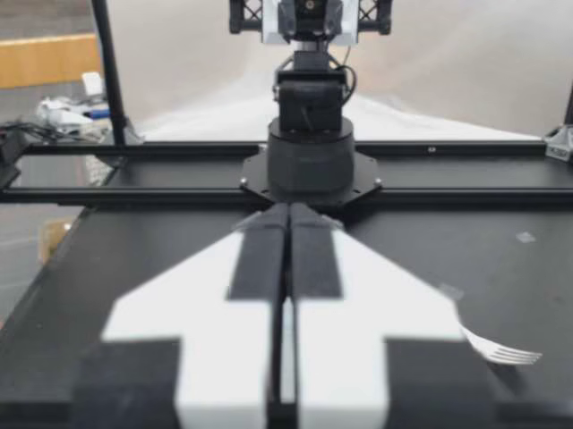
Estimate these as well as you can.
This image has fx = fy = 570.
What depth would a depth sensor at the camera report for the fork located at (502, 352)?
~53.2 centimeters.
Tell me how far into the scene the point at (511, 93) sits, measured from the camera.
~107.5 centimeters.
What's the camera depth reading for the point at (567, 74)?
~102.5 centimeters.
